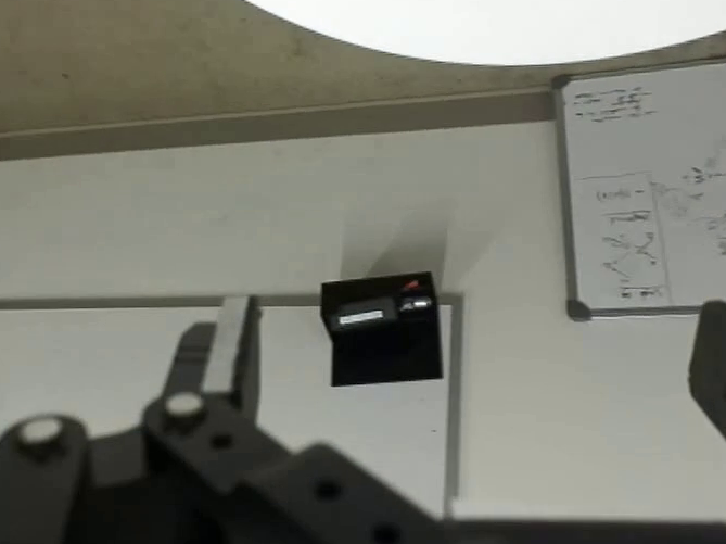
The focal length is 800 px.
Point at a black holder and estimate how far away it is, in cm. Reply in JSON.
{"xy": [382, 333], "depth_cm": 146.5}
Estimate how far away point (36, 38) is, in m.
1.918
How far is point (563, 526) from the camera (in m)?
0.096
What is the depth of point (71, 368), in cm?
162.3
